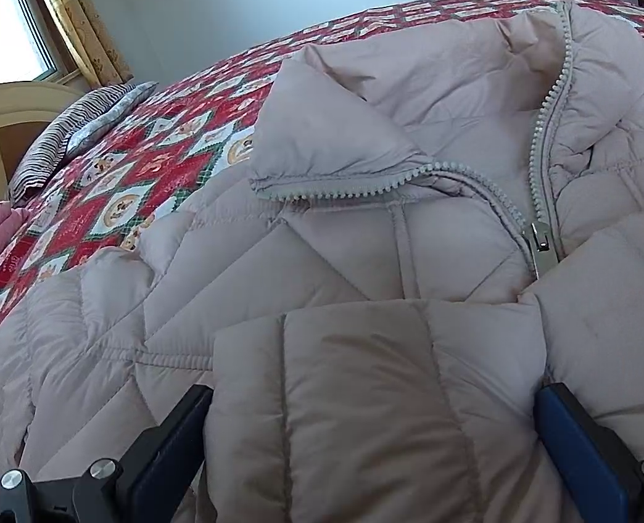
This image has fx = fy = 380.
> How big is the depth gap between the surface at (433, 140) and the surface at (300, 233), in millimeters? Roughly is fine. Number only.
36
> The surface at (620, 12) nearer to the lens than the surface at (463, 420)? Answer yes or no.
No.
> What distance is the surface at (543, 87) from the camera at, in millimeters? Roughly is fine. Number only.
196
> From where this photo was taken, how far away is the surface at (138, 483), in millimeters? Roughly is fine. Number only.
64
